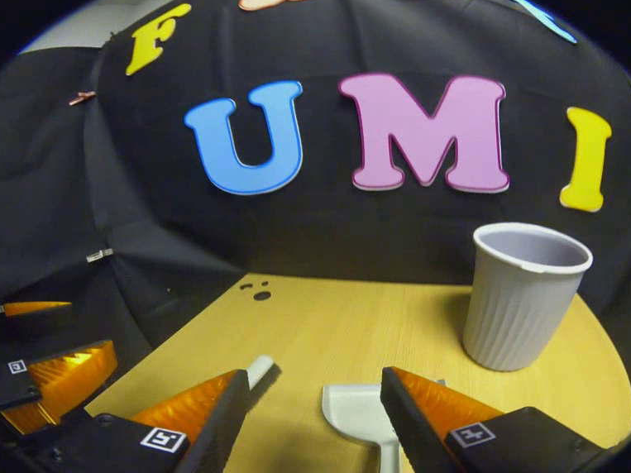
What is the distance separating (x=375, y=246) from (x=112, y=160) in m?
0.711

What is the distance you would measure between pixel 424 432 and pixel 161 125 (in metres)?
0.671

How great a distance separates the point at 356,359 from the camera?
40.3cm

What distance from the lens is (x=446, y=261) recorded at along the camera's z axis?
1.522 ft

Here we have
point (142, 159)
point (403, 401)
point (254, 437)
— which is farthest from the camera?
point (142, 159)

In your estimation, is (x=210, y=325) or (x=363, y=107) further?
(x=210, y=325)

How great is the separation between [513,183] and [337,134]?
0.316 metres

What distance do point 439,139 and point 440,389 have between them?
0.395 meters

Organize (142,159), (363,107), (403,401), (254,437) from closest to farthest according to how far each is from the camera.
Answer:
(403,401) < (254,437) < (363,107) < (142,159)

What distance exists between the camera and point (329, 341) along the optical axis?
457mm

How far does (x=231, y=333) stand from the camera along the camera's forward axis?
50.0 centimetres

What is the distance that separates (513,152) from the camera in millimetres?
322

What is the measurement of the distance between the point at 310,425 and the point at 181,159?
0.614m

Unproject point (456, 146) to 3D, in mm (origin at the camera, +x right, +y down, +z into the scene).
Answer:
(221, -167, 355)

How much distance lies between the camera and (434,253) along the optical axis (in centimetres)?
46.4

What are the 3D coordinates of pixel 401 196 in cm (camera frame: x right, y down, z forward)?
(14.7, -8.0, 43.2)

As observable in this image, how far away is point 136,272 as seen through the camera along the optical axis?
0.643m

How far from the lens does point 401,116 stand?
14.10 inches

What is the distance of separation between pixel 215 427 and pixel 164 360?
0.487 metres

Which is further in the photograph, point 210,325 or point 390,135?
point 210,325

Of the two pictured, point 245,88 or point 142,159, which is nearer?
point 245,88

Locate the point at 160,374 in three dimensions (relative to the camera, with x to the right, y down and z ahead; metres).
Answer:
(-0.299, 0.291, 0.375)

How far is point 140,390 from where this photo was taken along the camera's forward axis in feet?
1.067
